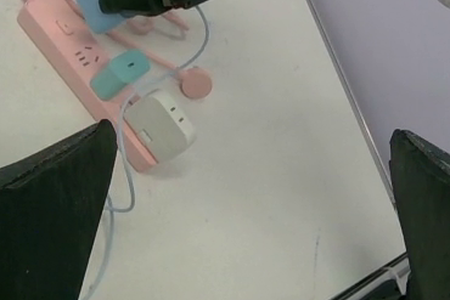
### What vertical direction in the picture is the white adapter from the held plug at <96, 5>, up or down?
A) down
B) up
A

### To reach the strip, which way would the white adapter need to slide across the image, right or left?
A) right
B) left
B

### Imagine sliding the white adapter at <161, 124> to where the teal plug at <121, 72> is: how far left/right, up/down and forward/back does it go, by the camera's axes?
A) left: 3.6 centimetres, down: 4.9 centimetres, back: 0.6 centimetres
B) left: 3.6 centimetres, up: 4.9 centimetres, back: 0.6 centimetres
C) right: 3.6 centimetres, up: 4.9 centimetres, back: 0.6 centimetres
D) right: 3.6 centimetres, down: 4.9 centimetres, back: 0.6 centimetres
B

